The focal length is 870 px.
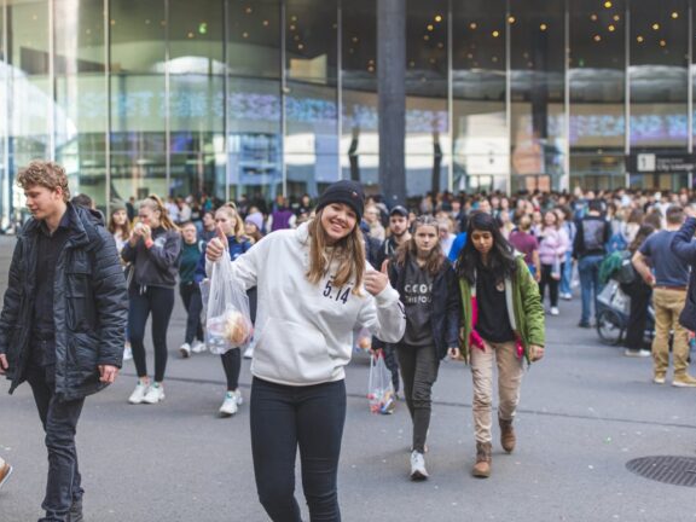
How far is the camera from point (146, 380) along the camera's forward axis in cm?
816

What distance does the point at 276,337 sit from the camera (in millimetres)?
3788

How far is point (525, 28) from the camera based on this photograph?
34.9 meters

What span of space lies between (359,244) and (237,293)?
25.3 inches

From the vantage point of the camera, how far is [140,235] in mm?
8099

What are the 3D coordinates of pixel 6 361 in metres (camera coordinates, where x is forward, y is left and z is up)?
(4.48, 1.78, -0.53)

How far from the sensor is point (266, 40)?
1253 inches

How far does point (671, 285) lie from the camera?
9.23m

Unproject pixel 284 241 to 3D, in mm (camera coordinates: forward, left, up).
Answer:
(3917, 286, 90)

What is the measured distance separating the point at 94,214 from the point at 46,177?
15.1 inches

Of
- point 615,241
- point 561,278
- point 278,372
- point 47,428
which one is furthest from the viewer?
point 561,278

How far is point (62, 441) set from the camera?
173 inches

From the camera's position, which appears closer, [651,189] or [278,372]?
[278,372]

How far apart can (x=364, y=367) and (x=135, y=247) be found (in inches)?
119

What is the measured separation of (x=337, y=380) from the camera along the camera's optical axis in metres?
3.85

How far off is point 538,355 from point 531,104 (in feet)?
99.2

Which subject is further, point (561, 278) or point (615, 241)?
point (561, 278)

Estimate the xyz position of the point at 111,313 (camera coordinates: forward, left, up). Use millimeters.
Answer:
(4433, 1215, -270)

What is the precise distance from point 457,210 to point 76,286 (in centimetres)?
1725

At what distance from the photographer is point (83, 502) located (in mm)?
5244

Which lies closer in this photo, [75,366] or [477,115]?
[75,366]

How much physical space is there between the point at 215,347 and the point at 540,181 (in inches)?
1235

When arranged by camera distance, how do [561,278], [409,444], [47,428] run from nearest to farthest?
[47,428]
[409,444]
[561,278]
